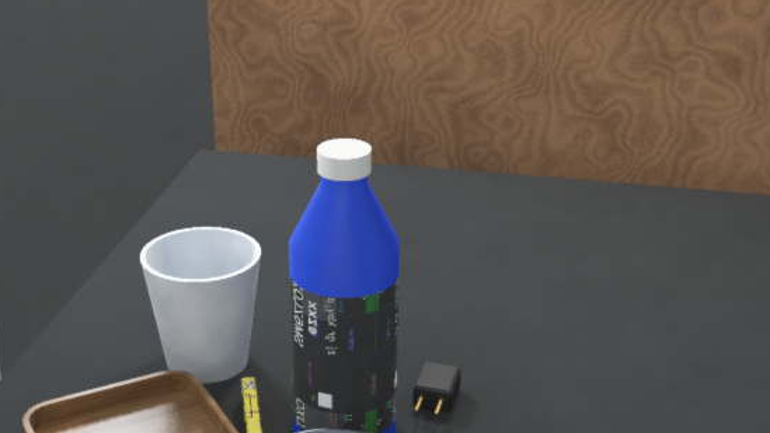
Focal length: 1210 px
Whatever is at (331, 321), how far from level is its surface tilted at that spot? 90°
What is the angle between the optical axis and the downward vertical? 65°
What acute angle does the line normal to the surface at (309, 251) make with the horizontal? 27°
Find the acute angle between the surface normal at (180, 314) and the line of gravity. 82°
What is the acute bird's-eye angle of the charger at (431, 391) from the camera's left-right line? 76°
